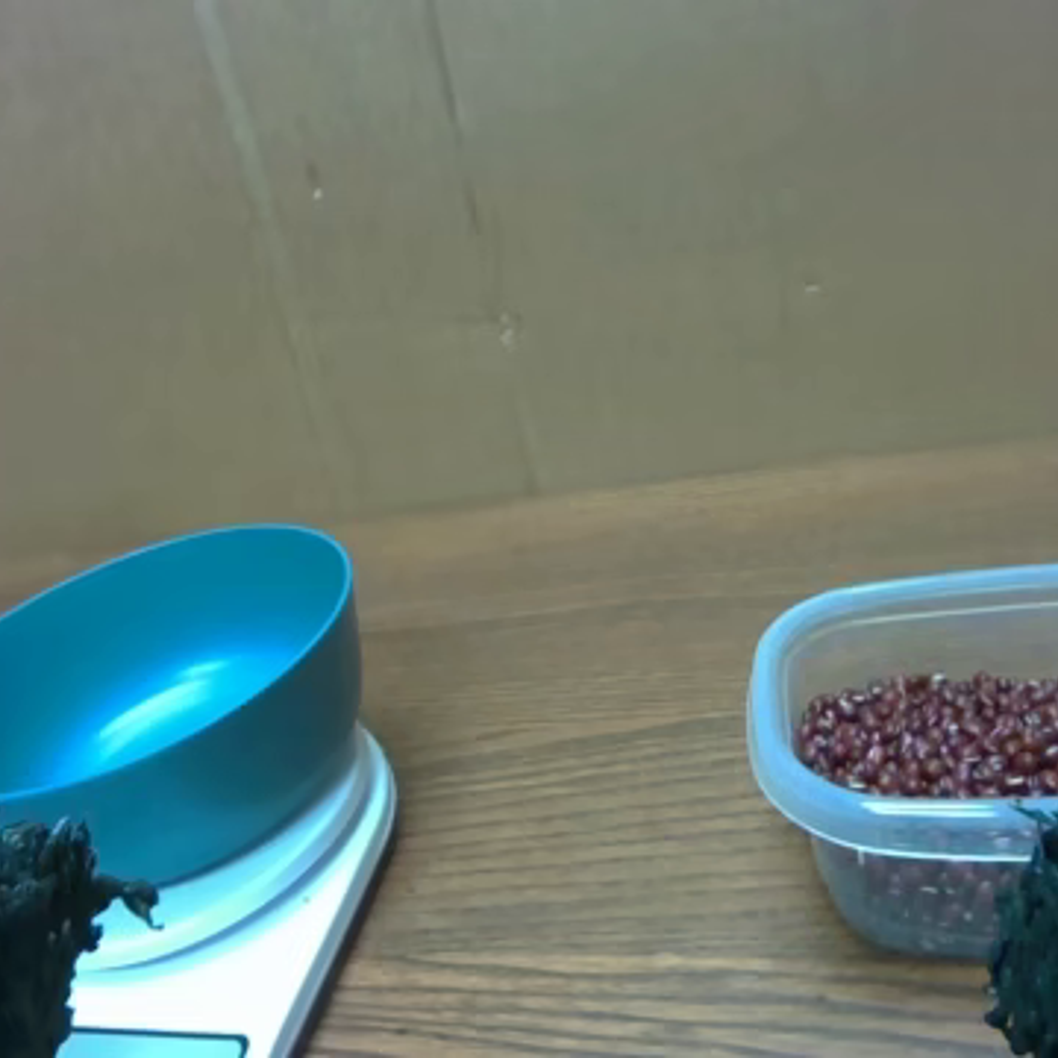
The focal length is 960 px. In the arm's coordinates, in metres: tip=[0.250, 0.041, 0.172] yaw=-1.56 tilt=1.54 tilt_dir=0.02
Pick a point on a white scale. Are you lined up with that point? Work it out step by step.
White scale: pixel (195, 988)
Spot straight below the gripper: below the picture
Offset right in the picture ~ -0.153 m
Offset up in the picture ~ 0.133 m
Picture right, in the arm's axes = (cos(yaw), sin(yaw)) = (cos(-1.56), sin(-1.56)) = (0.011, -1.000)
Picture up, in the arm's axes = (-sin(yaw), cos(yaw)) = (1.000, 0.011)
Move = offset right * picture right + offset up * picture up = -0.153 * (0.011, -1.000) + 0.133 * (1.000, 0.011) = (0.131, 0.154) m
Target = tip + move = (0.250, 0.041) + (0.131, 0.154) = (0.381, 0.195) m
Length of the move = sqrt(0.131**2 + 0.154**2) = 0.202 m
Lined up (within 0.02 m)? 0.202 >= 0.02, so no
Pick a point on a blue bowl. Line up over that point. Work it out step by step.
Blue bowl: pixel (142, 709)
Spot straight below the gripper: below the picture
Offset right in the picture ~ -0.213 m
Offset up in the picture ~ 0.258 m
Picture right, in the arm's axes = (cos(yaw), sin(yaw)) = (cos(-1.56), sin(-1.56)) = (0.011, -1.000)
Picture up, in the arm's axes = (-sin(yaw), cos(yaw)) = (1.000, 0.011)
Move = offset right * picture right + offset up * picture up = -0.213 * (0.011, -1.000) + 0.258 * (1.000, 0.011) = (0.256, 0.216) m
Target = tip + move = (0.250, 0.041) + (0.256, 0.216) = (0.506, 0.257) m
Length of the move = sqrt(0.256**2 + 0.216**2) = 0.335 m
Lined up already (within 0.02 m)? 0.335 >= 0.02, so no
